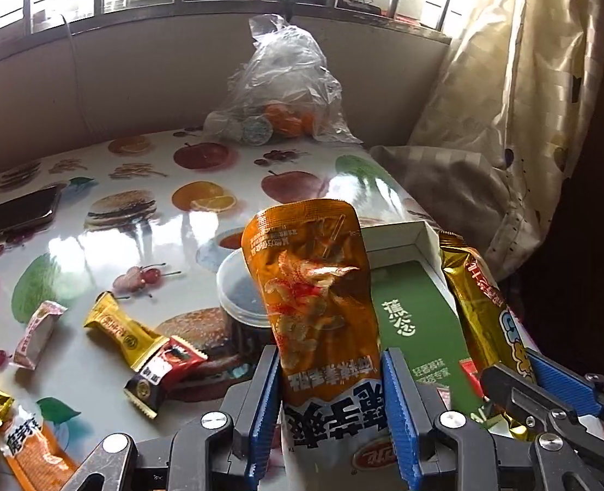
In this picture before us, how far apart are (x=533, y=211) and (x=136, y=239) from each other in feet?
2.25

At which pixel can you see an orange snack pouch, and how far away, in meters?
(314, 298), 0.115 meters

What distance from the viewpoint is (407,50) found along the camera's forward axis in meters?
0.62

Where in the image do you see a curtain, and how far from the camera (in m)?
(517, 69), 0.481 m

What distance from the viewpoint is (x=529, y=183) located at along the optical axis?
0.54m

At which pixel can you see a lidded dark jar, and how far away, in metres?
[238,298], 0.217 metres

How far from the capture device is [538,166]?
1.750 ft

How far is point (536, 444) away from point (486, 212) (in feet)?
2.14

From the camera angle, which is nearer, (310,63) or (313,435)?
(313,435)

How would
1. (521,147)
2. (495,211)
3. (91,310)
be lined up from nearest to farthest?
(91,310)
(521,147)
(495,211)

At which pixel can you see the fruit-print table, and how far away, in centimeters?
[124, 253], 31.1 centimeters

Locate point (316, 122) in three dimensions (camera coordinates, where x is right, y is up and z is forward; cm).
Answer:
(1.9, 18.2, 47.2)

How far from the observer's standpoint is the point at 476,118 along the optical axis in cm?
64.8

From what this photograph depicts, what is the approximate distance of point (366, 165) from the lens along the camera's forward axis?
0.49 meters

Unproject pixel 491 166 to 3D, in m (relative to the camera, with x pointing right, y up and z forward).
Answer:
(0.390, 0.172, 0.607)

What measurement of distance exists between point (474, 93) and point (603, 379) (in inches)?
27.75

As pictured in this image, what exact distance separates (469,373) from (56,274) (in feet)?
1.34

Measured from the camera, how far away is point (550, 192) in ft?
1.78

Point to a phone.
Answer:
(13, 219)

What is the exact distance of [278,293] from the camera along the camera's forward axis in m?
0.12

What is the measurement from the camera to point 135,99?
0.49 metres

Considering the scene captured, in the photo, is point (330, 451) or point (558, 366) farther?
point (558, 366)
